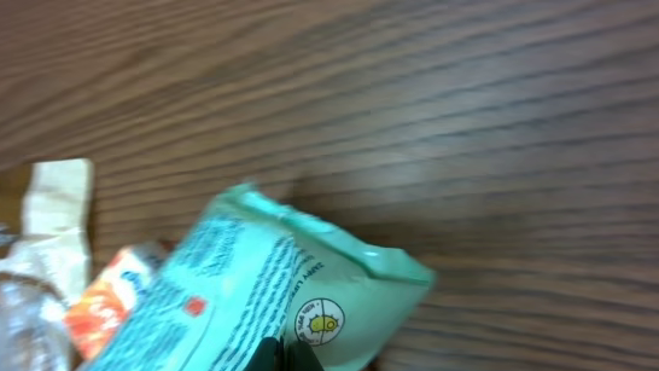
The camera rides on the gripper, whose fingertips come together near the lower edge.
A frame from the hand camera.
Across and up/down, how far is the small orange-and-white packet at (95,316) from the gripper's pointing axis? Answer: Left by 11.0 centimetres / down by 7.1 centimetres.
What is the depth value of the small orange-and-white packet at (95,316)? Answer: 22.0 centimetres.
